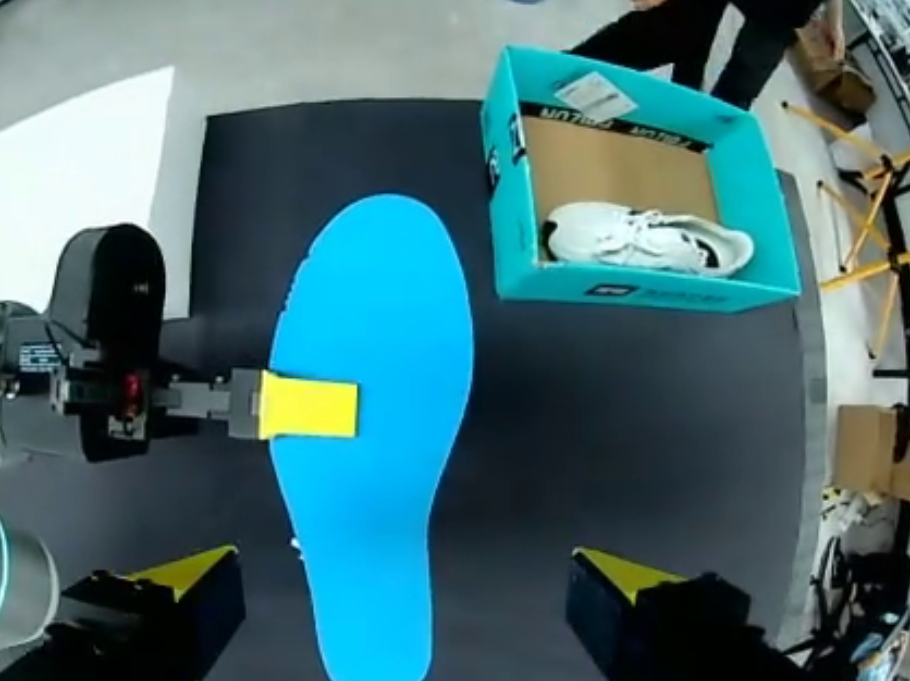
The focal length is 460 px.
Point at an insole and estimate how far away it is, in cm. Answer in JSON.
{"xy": [377, 316], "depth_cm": 19.4}
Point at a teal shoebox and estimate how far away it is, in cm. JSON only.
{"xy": [575, 127], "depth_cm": 56.6}
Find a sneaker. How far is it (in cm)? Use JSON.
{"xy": [584, 233], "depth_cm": 49.9}
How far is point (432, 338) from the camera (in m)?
0.195
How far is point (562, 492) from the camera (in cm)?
56.0
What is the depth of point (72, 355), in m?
0.141
